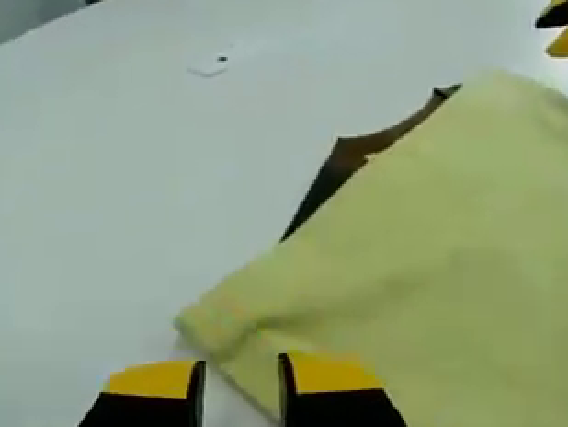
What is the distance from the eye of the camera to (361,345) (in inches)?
6.12

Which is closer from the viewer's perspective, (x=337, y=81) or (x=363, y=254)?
(x=363, y=254)

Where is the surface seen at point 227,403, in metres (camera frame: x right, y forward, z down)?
(-0.021, 0.146, 0.078)

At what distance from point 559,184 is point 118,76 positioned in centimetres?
42.5

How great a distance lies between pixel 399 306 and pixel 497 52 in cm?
35.8

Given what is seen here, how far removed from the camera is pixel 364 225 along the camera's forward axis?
0.672 ft

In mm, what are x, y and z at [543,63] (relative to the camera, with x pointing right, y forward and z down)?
(305, 353, -161)

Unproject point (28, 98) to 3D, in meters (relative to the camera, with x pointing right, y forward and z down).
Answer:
(-0.299, 0.374, -0.133)

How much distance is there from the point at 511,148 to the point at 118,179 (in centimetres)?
28.0

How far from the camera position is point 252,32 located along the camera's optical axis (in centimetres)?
43.7

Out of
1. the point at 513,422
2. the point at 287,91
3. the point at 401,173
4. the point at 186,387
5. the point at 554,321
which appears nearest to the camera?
the point at 186,387

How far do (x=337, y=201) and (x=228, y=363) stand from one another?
10.9 cm

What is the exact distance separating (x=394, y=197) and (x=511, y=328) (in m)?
0.100

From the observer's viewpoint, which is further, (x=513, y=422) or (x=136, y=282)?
(x=136, y=282)

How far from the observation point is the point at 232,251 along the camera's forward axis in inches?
8.02

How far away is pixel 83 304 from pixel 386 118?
0.240 meters

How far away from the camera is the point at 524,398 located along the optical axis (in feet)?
0.426

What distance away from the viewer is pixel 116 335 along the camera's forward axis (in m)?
0.169

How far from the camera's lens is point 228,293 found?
0.560ft

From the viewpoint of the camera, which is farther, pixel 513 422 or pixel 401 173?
pixel 401 173

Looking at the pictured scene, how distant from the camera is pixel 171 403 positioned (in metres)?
0.084

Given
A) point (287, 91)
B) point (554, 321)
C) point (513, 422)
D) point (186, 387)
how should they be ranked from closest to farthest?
point (186, 387) → point (513, 422) → point (554, 321) → point (287, 91)

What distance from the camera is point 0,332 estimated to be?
16.5cm
